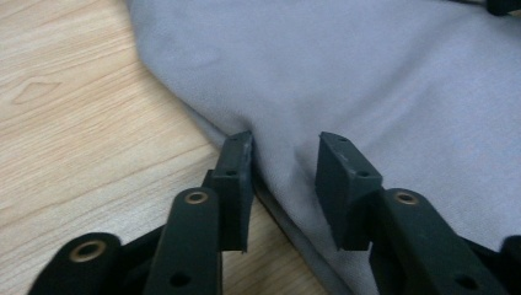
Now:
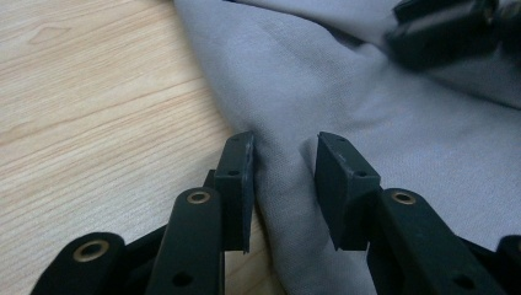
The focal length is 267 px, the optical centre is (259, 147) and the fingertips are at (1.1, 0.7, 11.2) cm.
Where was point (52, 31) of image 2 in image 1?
[39, 87]
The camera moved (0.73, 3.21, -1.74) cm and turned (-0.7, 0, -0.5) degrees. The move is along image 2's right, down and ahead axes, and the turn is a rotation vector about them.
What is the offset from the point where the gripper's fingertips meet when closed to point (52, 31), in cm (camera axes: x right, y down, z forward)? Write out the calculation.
Match in image 1: (39, 87)
Lens distortion: small
Without the rotation = (39, 87) rotated by (0.7, 0, 0.5) degrees = (39, 82)
Disparity in y = 82 − 31 = 51 px
Pixels from centre = 82 − 147 = -65 px
Depth = (focal length × move down − pixels from centre × move ahead) ÷ disparity = (267 × 3.21 − (-65) × (-1.74)) ÷ 51 = (857.07 − 113.1) ÷ 51 = 743.97 ÷ 51 = 14.6 cm
Right of the camera ≈ -11.5 cm
Down from the camera ≈ -6.4 cm
Offset = (right, down, depth) − fingertips = (-11.5, -6.4, 14.6) − (1.1, 0.7, 11.2) = (-12.6, -7.1, 3.4) cm
Between the fingers? no
